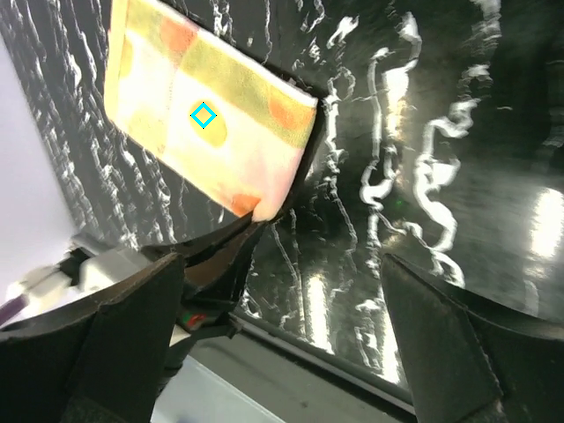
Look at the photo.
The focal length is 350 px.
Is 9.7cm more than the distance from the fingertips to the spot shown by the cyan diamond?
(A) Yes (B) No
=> B
